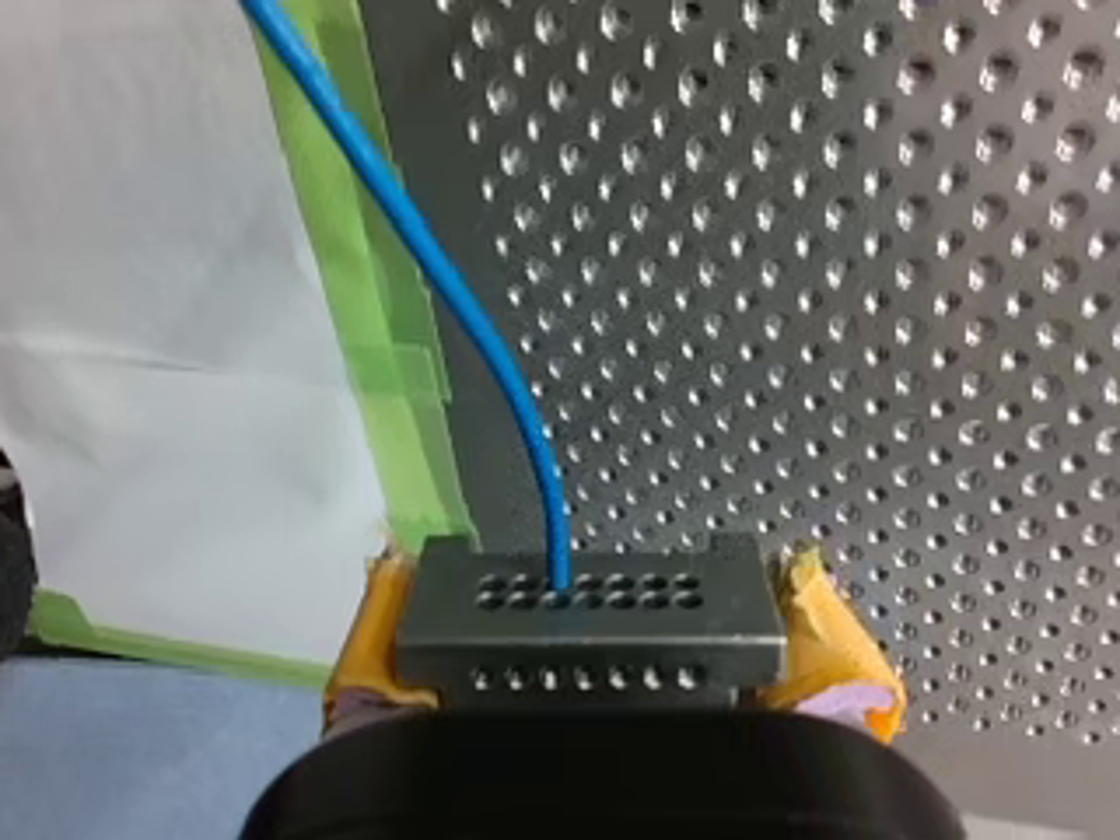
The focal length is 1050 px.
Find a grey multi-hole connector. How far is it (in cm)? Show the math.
Pixel: (663, 628)
Opposite edges: (404, 621), (778, 621)
Size in the image = 778 - 404 = 374 px
True size ≈ 4.3 cm
Depth = focal length · true size / size in the image = 1050 · 4.3 / 374 = 12.1 cm
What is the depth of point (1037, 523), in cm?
36.3
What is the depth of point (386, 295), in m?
0.384
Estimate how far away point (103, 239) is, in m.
0.427
